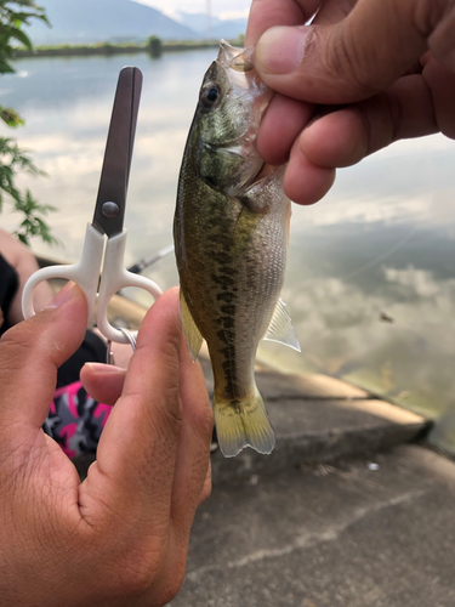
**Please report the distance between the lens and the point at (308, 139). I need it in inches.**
About 8.1in.

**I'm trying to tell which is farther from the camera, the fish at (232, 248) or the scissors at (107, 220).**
The scissors.

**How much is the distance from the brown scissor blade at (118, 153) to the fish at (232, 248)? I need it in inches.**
About 2.5in.

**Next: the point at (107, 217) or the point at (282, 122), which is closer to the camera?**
The point at (282, 122).

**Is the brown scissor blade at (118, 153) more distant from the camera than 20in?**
Nope.

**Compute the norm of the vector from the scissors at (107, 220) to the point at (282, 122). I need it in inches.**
About 3.2in.

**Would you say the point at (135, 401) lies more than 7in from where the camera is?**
Yep.

